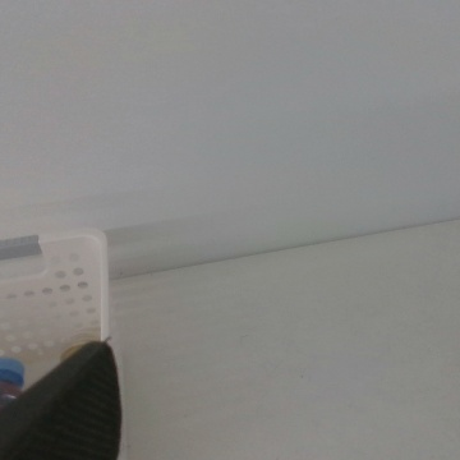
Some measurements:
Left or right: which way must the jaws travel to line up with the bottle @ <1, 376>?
left
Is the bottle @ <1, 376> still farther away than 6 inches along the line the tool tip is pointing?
Yes
